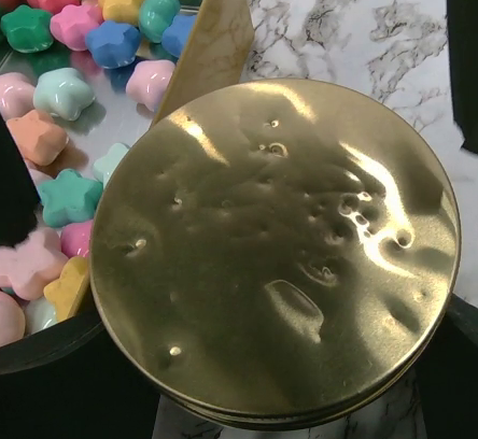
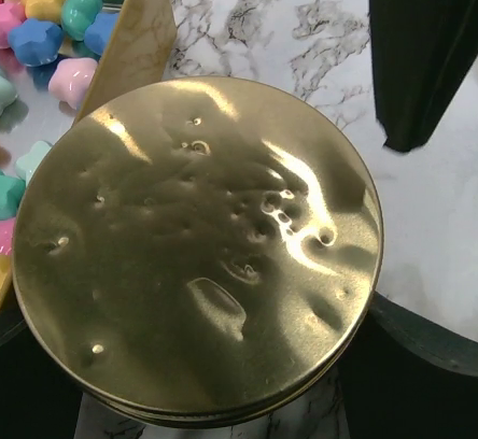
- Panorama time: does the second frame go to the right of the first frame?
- Yes
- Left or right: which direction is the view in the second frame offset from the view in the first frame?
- Right
